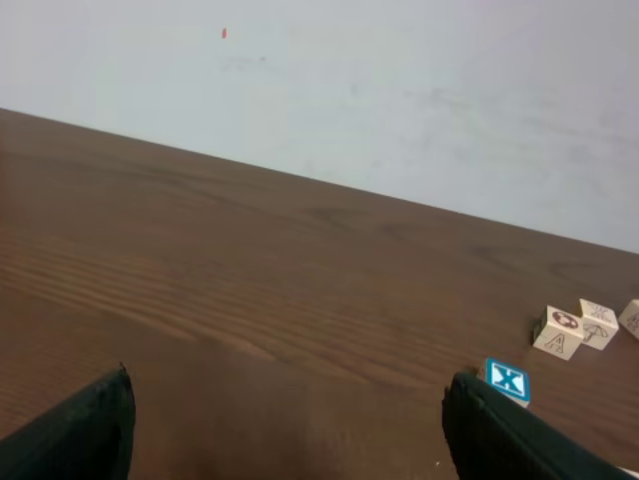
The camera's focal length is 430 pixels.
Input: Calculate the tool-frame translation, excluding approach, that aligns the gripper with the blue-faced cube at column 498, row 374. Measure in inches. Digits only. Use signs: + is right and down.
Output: (+5.8, +5.8)
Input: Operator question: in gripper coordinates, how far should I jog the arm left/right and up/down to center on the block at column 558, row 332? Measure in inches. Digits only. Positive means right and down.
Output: (+9.0, +6.3)
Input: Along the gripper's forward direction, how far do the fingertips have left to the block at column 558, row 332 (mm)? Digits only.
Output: 225
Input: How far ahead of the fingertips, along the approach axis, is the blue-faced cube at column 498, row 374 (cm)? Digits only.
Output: 16.2
